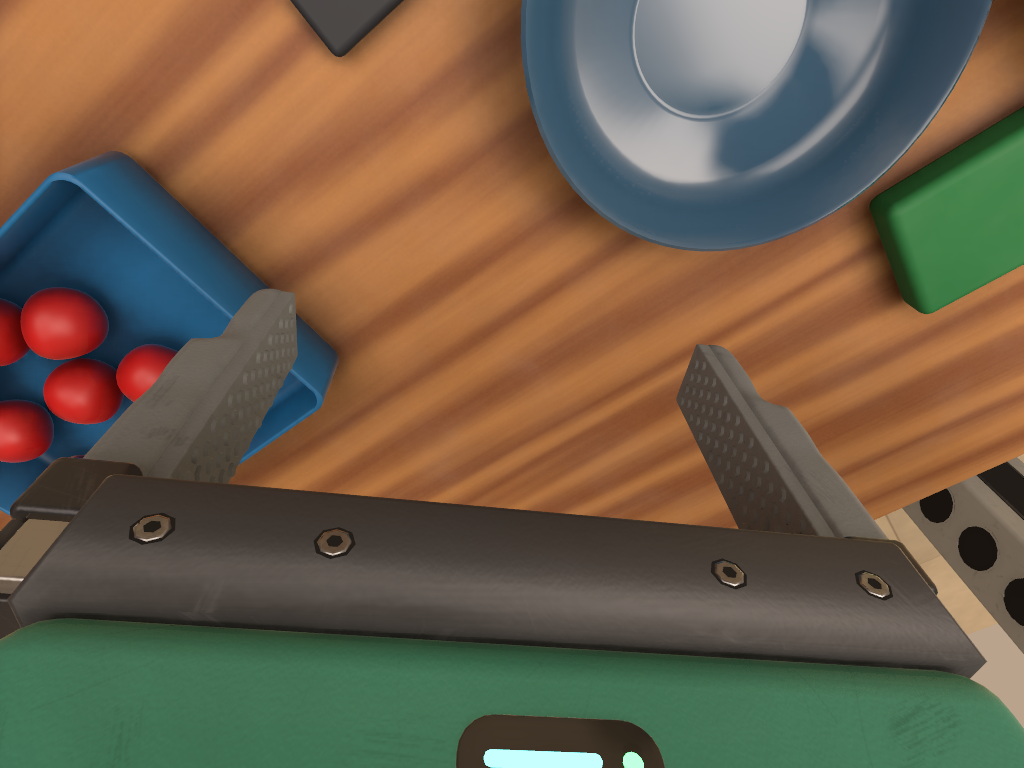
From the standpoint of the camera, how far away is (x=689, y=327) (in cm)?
36.6

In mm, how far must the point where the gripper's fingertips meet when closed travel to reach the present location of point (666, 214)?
169

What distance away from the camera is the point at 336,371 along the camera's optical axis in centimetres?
37.3

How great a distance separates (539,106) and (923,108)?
0.171m

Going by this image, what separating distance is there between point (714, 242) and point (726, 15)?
0.102 m

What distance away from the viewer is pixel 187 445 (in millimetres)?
98

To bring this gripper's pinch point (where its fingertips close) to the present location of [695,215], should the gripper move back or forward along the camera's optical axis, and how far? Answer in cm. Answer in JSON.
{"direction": "forward", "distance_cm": 13.0}

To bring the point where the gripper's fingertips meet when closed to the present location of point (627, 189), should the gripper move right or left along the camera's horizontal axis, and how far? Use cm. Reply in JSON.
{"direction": "right", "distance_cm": 6.2}

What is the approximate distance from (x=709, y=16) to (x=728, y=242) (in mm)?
103

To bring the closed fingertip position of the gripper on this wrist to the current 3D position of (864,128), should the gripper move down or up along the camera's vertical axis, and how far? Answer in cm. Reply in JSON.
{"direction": "up", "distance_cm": 11.2}

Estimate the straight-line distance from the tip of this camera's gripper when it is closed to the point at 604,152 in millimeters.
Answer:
169

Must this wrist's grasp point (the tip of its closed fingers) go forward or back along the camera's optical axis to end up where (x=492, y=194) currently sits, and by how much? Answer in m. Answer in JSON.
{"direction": "forward", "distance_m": 0.151}

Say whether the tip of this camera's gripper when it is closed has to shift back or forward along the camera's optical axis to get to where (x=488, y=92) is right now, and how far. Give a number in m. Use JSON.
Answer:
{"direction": "forward", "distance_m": 0.123}

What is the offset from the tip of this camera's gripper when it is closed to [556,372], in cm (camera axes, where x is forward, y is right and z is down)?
(21.6, 3.3, 0.2)

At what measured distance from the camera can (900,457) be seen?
1.429 feet

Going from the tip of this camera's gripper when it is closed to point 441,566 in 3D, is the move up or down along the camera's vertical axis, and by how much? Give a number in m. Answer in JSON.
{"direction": "down", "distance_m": 0.032}

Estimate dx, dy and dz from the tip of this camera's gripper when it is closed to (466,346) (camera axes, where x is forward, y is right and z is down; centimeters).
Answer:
(20.3, -2.5, -1.4)

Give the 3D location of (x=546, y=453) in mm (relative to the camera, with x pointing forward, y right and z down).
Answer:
(419, 25, 50)

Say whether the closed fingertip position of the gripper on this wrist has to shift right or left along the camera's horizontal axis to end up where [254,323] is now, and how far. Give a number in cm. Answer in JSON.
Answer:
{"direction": "left", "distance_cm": 5.6}

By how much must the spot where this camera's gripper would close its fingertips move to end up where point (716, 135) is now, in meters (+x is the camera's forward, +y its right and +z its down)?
(0.129, 0.108, -0.116)
